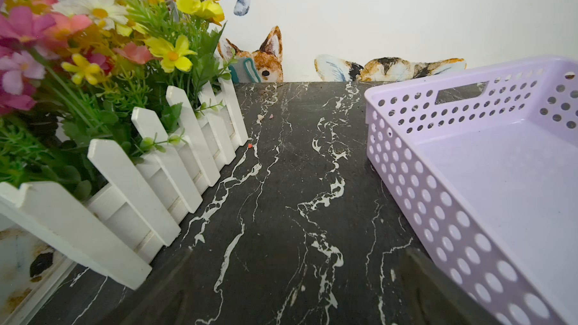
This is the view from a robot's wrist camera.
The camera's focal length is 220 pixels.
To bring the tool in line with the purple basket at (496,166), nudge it right.
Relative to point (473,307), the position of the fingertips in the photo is higher.
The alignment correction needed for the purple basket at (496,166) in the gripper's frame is 22 cm to the right and 5 cm down.
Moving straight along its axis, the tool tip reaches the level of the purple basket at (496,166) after 14 cm.
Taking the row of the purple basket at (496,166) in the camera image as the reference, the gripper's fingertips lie below it.
